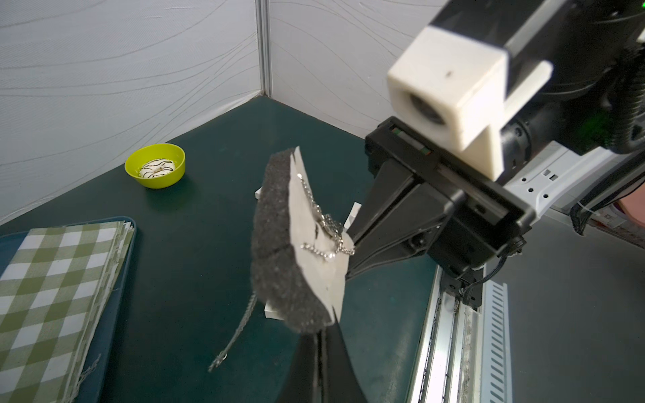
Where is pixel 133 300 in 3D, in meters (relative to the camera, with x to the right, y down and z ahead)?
(-0.295, 0.157, 0.358)

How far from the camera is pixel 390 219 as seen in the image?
13.3cm

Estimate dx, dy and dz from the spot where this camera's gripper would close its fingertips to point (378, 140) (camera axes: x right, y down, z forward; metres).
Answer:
(0.042, -0.086, 0.062)

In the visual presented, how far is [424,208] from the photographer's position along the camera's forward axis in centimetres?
12.8

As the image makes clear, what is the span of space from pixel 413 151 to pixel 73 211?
0.631 meters

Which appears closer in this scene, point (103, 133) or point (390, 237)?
point (390, 237)

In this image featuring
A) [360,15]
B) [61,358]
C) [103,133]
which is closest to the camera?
[61,358]

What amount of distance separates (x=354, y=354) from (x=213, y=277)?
0.260 m

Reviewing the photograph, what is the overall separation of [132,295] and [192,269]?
89mm

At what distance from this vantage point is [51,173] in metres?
0.459

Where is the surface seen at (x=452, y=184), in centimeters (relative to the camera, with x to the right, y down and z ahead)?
(7.7, -0.6, 12.9)

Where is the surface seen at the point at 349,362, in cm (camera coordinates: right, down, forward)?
(0.9, 4.8, 6.8)

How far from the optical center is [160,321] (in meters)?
0.343

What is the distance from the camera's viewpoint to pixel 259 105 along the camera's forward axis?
0.802 metres

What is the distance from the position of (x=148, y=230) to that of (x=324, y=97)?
2.062 feet

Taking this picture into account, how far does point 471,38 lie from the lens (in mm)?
70

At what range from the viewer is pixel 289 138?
2.269 feet

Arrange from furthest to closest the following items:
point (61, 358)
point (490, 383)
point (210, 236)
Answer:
point (210, 236) → point (490, 383) → point (61, 358)

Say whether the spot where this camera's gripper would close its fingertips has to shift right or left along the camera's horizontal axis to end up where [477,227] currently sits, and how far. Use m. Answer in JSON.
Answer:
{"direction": "right", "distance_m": 0.090}

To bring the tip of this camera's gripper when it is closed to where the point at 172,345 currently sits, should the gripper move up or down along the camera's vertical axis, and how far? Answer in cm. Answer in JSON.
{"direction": "down", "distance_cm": 15.3}

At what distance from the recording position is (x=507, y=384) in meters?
0.337

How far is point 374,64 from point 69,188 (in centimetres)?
80.0

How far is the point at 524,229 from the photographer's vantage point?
0.400ft

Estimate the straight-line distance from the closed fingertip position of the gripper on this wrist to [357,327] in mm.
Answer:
317

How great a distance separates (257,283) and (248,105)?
2.727 feet

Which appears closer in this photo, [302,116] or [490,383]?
[490,383]

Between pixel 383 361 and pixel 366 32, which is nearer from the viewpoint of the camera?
pixel 383 361
